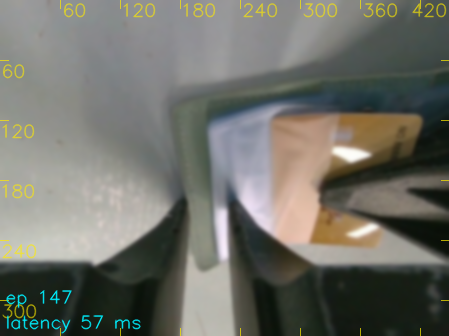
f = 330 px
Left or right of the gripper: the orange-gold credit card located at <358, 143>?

Right

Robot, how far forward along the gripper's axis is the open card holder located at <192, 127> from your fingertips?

Roughly 1 cm

